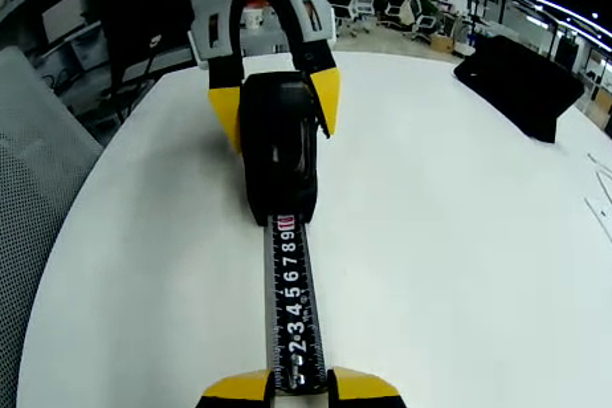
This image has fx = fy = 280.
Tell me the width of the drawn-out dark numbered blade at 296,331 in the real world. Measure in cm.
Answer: 2.0cm
